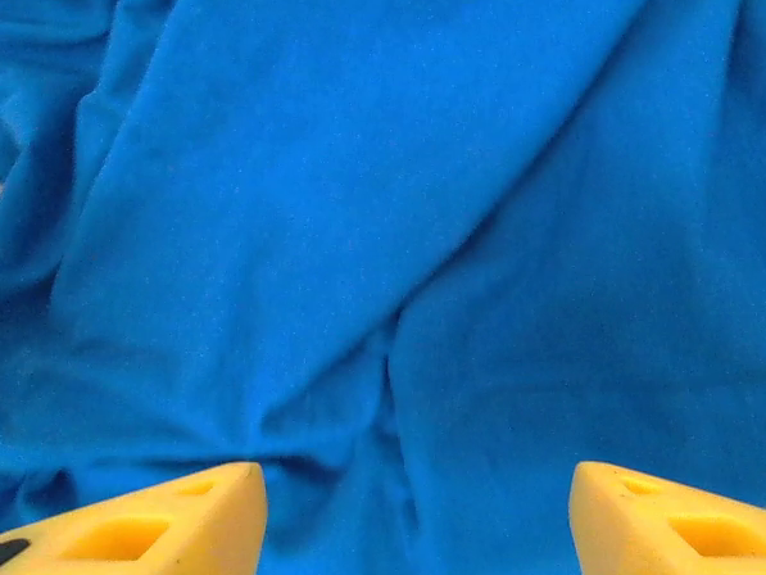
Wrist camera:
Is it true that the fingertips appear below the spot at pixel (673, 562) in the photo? no
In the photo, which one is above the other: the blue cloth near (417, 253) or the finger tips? the blue cloth near (417, 253)
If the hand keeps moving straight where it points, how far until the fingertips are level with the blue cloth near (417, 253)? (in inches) 2.8
